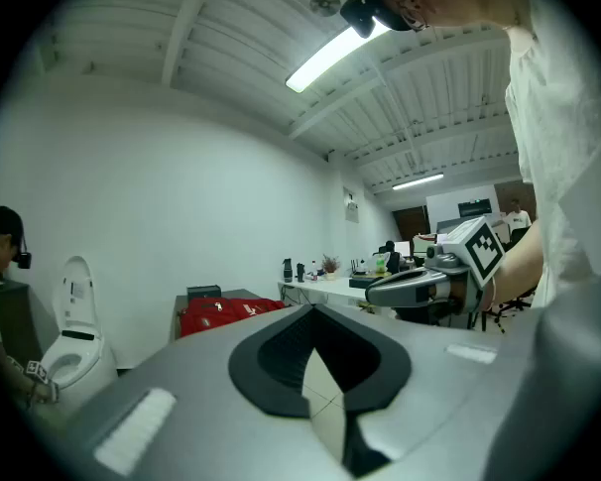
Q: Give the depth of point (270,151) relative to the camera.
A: The camera is 169.3 centimetres from point (270,151).
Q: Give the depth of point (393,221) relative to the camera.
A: The camera is 500.7 centimetres from point (393,221).
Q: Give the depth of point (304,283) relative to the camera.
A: The camera is 146.4 centimetres from point (304,283).
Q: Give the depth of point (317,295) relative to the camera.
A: The camera is 184.5 centimetres from point (317,295).
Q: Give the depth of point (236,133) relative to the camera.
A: The camera is 139.0 centimetres from point (236,133).
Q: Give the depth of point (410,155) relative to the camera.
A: The camera is 239.2 centimetres from point (410,155).
